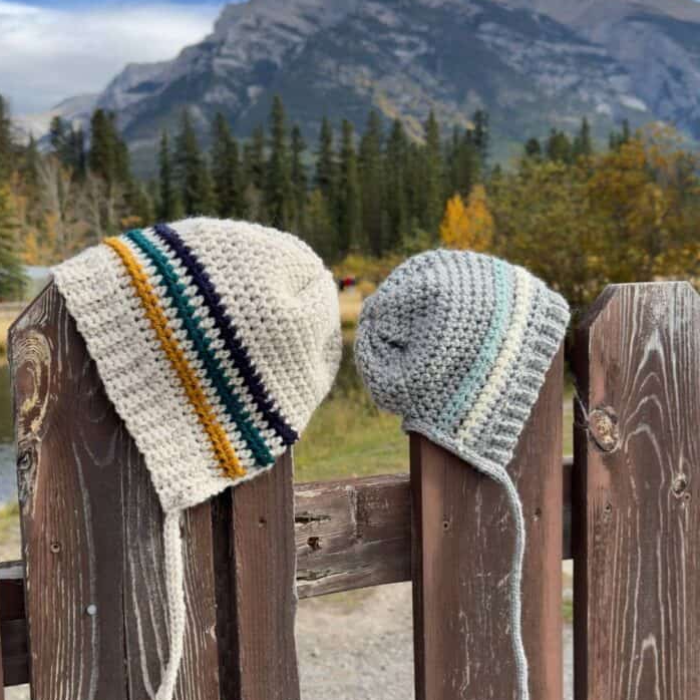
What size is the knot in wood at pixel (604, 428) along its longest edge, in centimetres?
~4 centimeters

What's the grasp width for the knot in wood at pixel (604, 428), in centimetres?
~2 centimeters

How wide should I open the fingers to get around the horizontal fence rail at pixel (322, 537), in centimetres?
~9 centimeters

